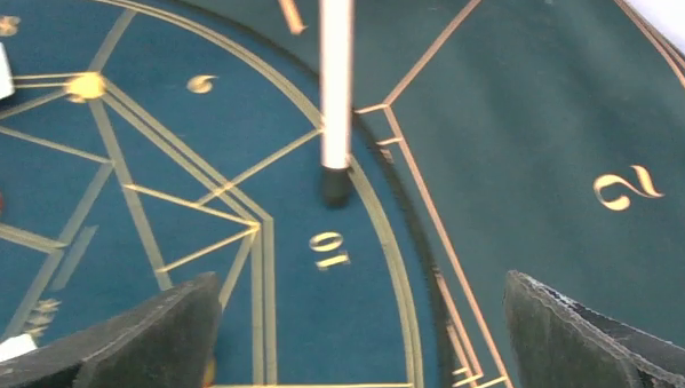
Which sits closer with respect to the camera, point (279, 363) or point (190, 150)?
point (279, 363)

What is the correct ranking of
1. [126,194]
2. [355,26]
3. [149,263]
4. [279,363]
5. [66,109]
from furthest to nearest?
1. [355,26]
2. [66,109]
3. [126,194]
4. [149,263]
5. [279,363]

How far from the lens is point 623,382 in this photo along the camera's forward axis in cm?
7.6

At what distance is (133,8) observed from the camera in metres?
0.379

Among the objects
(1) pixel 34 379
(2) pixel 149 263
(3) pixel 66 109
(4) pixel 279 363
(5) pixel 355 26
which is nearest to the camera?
(1) pixel 34 379

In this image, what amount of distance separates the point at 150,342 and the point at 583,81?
1.142ft

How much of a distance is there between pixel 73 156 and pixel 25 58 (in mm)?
92

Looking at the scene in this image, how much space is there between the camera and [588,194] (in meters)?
0.314

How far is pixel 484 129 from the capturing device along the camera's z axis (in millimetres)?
336

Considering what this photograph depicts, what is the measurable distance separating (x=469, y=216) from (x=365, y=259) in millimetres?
72

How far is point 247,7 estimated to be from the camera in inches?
15.09

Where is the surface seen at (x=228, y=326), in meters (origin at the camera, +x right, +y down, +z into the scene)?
(-0.063, 0.074, 0.274)

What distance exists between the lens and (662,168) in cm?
32.2

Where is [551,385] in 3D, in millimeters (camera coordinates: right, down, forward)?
(47, 43, 106)

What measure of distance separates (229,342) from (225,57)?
0.652 ft

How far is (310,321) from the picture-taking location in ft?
0.901

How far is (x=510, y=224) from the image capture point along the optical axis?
305 millimetres

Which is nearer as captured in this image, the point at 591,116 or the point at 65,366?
the point at 65,366

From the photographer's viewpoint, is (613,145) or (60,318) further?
(613,145)

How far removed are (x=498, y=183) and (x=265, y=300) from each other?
16.3cm

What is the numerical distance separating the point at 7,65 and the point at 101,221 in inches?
5.63

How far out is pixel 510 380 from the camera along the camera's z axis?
0.263m

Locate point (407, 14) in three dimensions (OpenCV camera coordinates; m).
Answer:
(0.050, -0.135, 0.383)
